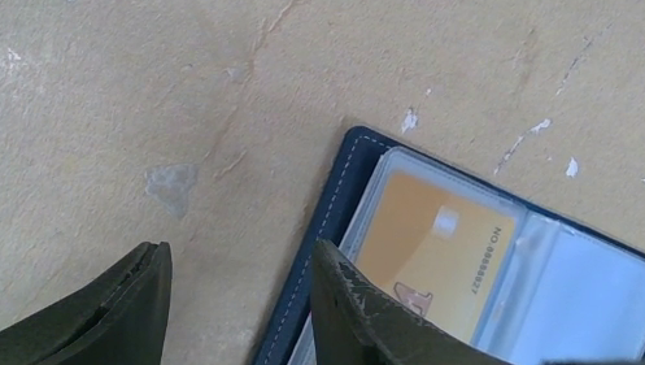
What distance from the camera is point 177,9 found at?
0.17 m

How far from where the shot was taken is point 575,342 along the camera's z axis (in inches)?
8.58

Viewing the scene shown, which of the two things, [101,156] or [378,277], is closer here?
[101,156]

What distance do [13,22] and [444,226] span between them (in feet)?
0.50

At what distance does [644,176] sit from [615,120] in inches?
1.05

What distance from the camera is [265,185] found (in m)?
0.18

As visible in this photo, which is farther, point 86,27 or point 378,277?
point 378,277

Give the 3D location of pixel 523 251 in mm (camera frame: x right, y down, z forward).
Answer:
(71, 24, 207)

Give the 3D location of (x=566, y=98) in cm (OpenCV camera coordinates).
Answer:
(9.1, -3.2, 21.9)

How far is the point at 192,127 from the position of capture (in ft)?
0.57

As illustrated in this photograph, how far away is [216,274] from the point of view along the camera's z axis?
182 mm

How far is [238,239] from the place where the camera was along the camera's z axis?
7.23 inches

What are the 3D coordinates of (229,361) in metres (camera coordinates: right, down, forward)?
(-0.032, 0.060, 0.187)

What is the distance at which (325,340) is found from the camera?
115 mm

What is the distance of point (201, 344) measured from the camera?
0.601ft

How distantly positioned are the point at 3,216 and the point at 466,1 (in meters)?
0.17

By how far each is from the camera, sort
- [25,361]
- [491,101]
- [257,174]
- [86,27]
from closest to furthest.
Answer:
[25,361], [86,27], [257,174], [491,101]

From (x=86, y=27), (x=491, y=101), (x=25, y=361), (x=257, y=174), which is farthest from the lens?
(x=491, y=101)

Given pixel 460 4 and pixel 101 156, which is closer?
pixel 101 156

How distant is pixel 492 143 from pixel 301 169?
7.3 cm

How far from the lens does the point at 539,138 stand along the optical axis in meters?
0.22

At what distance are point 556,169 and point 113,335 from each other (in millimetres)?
182

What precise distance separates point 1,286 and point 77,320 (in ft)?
0.31
